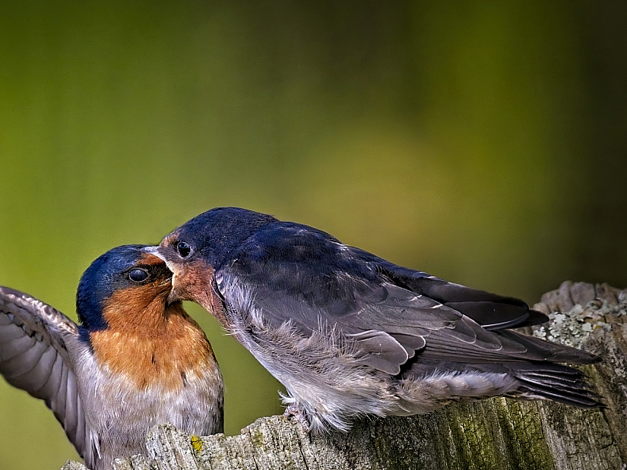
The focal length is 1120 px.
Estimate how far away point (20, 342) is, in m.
0.319
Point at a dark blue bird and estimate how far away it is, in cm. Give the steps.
Location: (362, 323)
Opposite edges: (153, 251), (598, 404)
Size in the image = √((598 - 153)² + (404 - 251)²) = 471 px
Actual size ≈ 12.0 cm
Distance = focal length · actual size / size in the image = 1120 · 12.0 / 471 = 28.5 cm
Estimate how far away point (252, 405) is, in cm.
39.1
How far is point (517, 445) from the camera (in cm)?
26.5
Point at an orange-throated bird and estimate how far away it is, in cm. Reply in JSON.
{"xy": [90, 354], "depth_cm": 33.5}
